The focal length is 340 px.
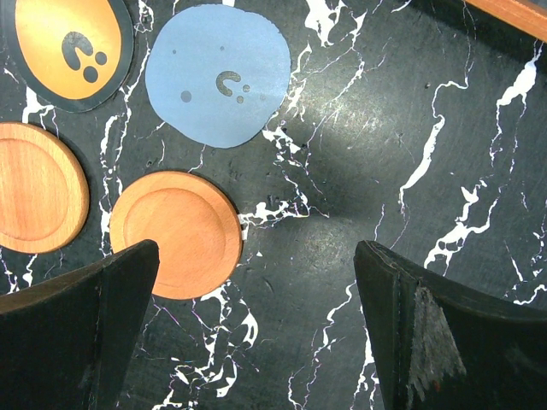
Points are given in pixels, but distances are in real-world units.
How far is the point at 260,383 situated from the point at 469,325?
22.4 cm

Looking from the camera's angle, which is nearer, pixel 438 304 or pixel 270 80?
pixel 438 304

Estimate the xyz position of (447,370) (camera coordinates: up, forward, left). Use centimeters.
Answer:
(-3.6, 7.4, -3.8)

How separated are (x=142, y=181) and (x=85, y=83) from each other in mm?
71

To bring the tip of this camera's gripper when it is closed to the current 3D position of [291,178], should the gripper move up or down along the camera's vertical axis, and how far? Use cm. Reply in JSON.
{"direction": "up", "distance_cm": 3.6}

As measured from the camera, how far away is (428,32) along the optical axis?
19.2 centimetres

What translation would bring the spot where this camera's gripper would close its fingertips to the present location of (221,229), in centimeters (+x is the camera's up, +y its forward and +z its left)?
(0.3, 7.2, 2.6)

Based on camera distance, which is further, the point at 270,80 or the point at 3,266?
the point at 3,266

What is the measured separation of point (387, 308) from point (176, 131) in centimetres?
16.6

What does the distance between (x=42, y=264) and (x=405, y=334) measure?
0.835ft

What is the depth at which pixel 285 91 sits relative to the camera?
204 millimetres

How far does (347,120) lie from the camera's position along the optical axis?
0.206 m

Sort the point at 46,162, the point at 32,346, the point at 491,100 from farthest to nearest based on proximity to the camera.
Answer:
the point at 46,162, the point at 491,100, the point at 32,346

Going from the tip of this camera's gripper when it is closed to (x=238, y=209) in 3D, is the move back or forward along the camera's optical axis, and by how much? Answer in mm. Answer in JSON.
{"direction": "forward", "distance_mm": 75}

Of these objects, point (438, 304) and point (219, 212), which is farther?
point (219, 212)

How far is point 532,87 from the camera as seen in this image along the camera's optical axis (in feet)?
0.639

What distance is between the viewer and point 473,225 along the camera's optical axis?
21.6 centimetres

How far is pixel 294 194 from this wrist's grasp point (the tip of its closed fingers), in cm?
7.8

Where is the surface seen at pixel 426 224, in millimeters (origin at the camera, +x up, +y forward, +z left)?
(-10, 218, -99)

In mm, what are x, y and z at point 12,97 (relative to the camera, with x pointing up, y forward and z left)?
(72, 217, 171)

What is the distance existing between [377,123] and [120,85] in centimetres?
16.2

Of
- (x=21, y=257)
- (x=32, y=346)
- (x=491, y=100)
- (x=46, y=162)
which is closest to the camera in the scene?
(x=32, y=346)

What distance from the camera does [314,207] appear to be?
0.220 metres

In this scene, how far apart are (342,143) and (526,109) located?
0.110m

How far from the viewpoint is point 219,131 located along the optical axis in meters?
0.212

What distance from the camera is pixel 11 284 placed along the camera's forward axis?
0.817 ft

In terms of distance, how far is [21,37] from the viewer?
0.207m
